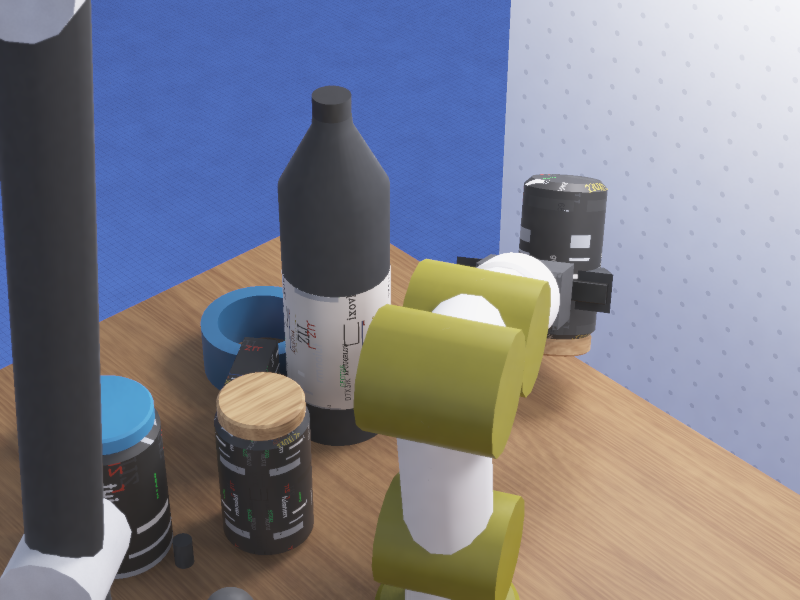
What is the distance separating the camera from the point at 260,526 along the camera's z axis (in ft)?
3.935

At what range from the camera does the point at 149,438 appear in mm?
1149

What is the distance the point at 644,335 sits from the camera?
1.750m

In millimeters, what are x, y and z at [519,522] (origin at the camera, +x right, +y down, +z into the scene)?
(84, 157, 1107)

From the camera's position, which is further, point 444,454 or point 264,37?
point 264,37

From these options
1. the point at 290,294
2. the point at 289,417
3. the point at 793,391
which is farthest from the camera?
the point at 793,391

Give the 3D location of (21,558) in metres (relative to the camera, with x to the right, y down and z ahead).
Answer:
(-0.222, 0.152, 0.922)

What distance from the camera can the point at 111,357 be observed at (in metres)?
1.427

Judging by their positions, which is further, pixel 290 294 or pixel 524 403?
pixel 524 403

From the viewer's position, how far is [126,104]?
3390mm

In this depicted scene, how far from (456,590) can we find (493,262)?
24.1 centimetres

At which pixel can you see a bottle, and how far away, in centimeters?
(332,262), 121.9 centimeters

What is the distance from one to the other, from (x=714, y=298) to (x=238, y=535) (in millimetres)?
652

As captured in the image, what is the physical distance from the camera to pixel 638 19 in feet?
5.141

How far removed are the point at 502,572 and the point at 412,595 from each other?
0.075m

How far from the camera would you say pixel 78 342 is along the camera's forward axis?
0.831 metres

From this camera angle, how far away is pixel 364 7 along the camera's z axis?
3.782m

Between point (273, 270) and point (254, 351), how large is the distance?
0.232 meters
